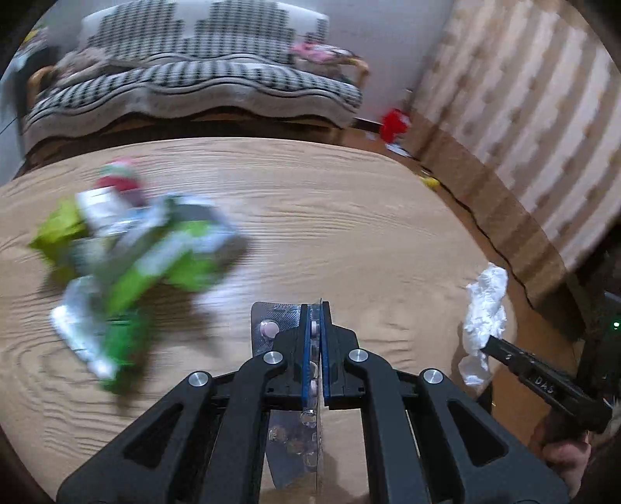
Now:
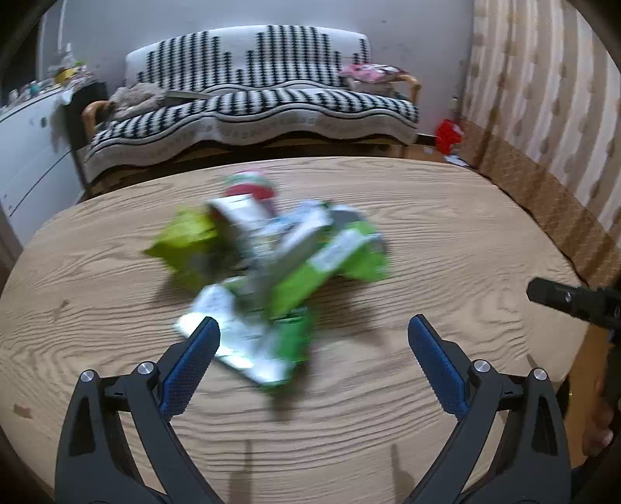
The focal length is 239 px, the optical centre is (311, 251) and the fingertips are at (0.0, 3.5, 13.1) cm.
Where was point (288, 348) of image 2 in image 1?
[115, 350]
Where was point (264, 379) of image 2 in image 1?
[99, 375]
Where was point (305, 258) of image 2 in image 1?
[133, 261]
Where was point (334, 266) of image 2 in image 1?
[159, 271]
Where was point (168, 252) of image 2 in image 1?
[45, 246]
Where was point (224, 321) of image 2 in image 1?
[80, 315]
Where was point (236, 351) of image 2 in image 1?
[86, 347]
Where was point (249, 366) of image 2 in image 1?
[92, 363]
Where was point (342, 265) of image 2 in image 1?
[167, 270]
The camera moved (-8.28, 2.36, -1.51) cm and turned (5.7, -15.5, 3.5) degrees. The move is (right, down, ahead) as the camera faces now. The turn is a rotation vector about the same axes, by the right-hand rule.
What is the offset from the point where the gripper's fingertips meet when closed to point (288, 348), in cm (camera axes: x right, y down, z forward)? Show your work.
Match in image 1: (115, 350)
Lens distortion: too large to triangulate
Depth ≈ 15.3 cm
Right of the camera ≈ -1.6 cm
Down from the camera ≈ 6.6 cm
Offset = (right, down, depth) - fingertips = (-1.6, 6.6, 15.3) - (0.0, 3.5, 13.1) = (-1.6, 3.1, 2.2) cm
Between the fingers? no
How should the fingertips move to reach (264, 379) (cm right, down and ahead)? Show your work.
Match in image 1: (99, 375)
Lens distortion: too large to triangulate
Depth ≈ 14.2 cm
Right of the camera ≈ -3.2 cm
Down from the camera ≈ 8.7 cm
Offset = (right, down, depth) - fingertips = (-3.2, 8.7, 14.2) - (0.0, 3.5, 13.1) = (-3.2, 5.2, 1.1) cm
Between the fingers? no
